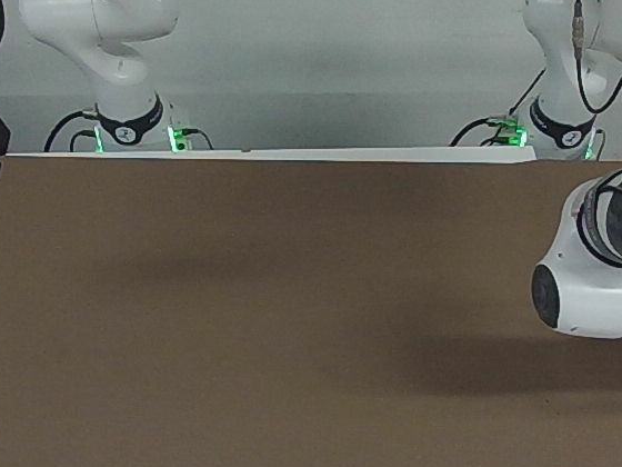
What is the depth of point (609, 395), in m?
0.97
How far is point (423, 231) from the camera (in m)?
1.15
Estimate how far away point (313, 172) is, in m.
1.23
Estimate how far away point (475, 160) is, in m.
1.25
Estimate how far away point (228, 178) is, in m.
1.21
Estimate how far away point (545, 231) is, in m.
1.15
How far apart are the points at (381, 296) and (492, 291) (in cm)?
17.7
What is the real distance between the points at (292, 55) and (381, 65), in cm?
23.9
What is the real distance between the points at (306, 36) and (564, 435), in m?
1.23
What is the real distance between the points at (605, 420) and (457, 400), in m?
0.21
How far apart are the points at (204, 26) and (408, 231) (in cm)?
90.8
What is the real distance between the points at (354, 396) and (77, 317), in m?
0.44
